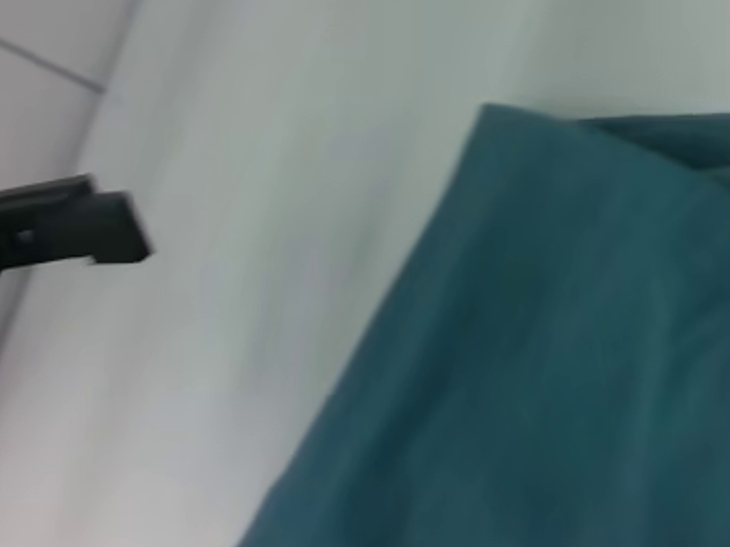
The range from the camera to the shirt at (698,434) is 29.2 cm.
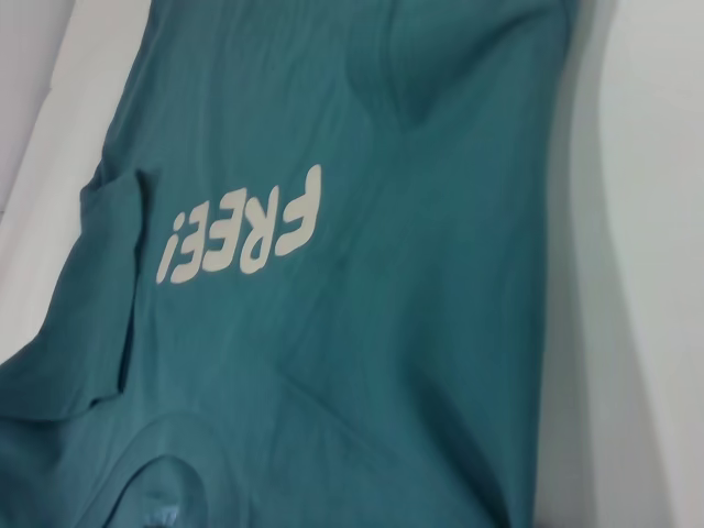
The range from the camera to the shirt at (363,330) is 29.3 cm.
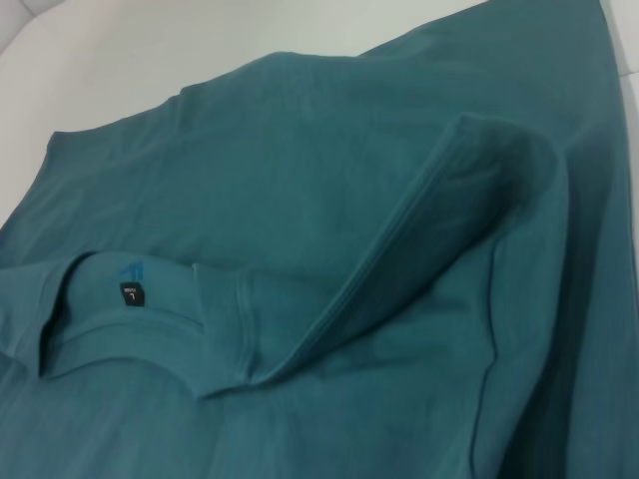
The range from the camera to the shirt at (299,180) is 39.3 cm.
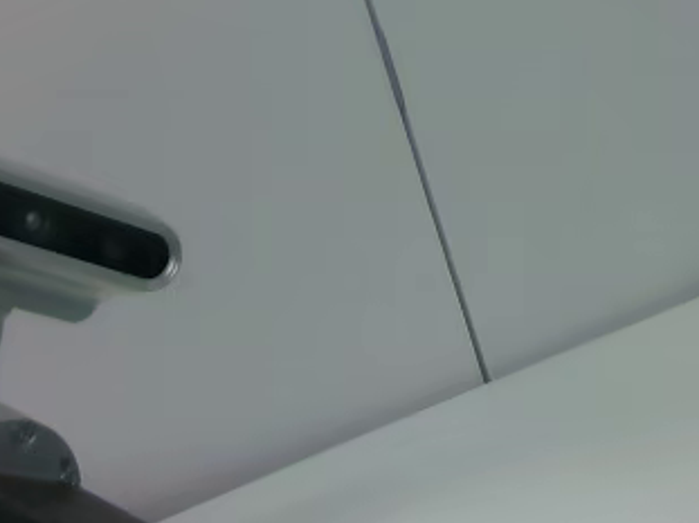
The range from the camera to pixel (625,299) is 88.3 cm.
